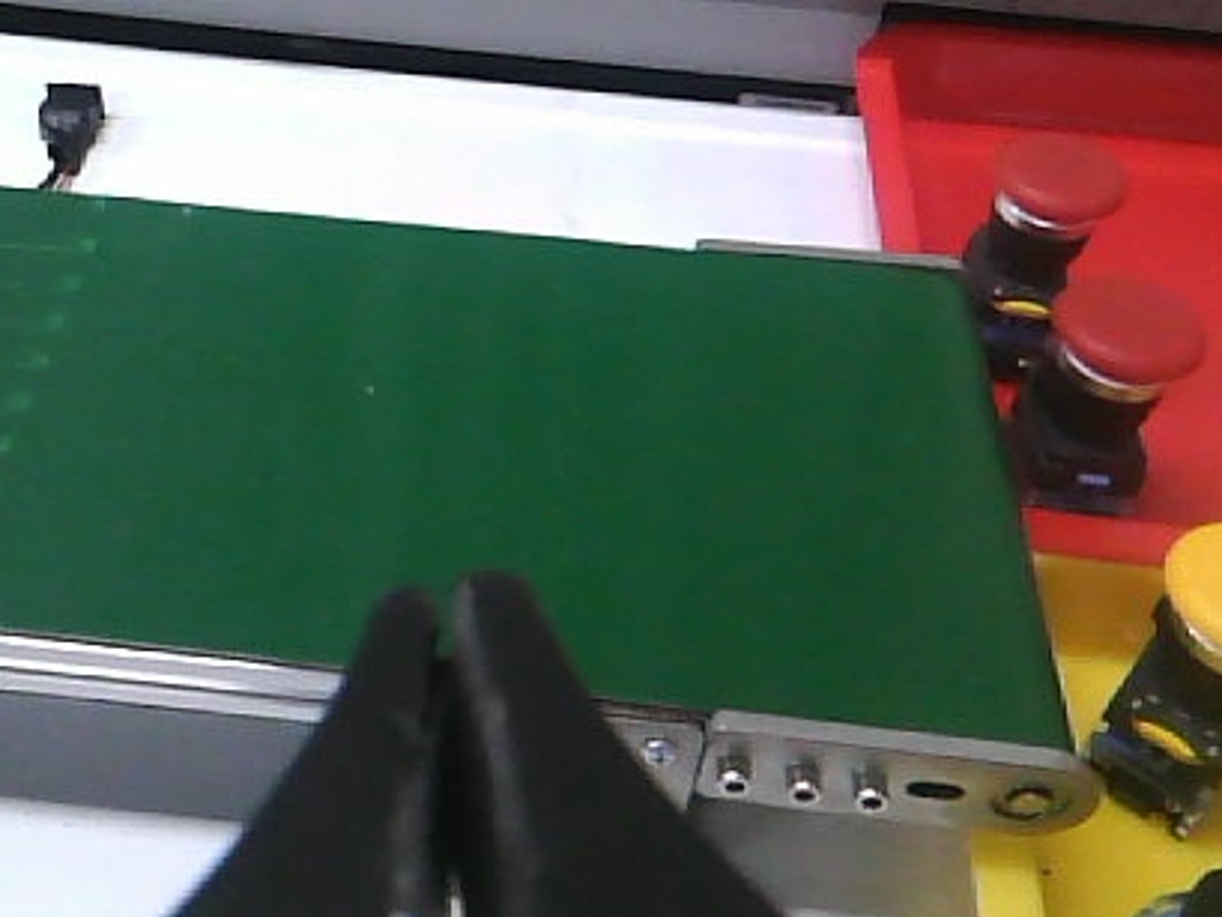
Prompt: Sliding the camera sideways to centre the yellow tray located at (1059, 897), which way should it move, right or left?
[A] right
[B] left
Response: [A] right

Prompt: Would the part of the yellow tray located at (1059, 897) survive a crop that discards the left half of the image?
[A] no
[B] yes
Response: [B] yes

